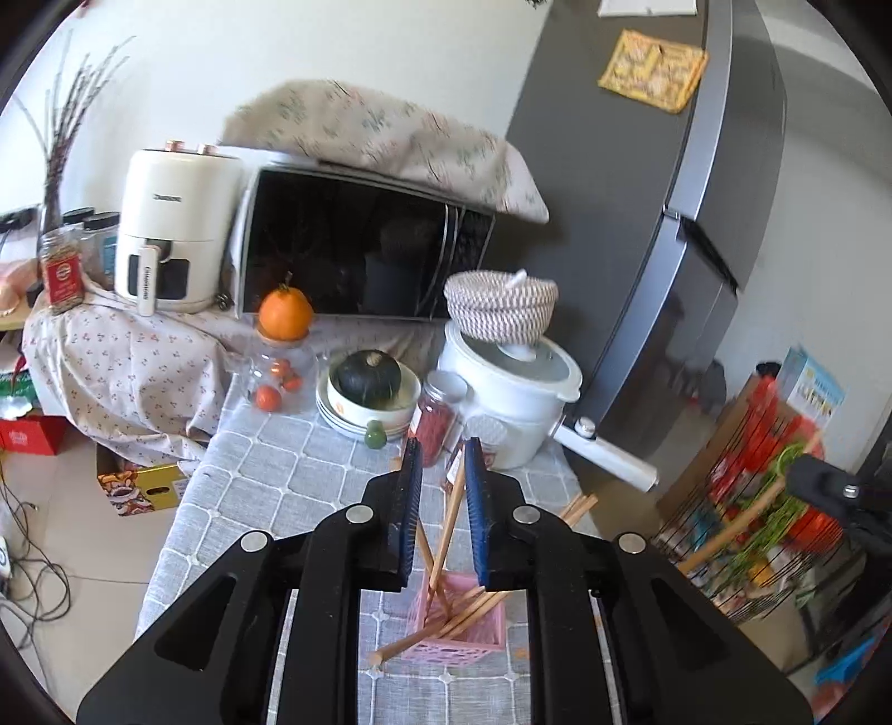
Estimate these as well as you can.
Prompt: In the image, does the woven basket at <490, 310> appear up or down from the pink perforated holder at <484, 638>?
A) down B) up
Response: B

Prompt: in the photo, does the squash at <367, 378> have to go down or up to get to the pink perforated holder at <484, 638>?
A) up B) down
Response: B

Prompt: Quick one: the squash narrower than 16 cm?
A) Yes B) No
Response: A

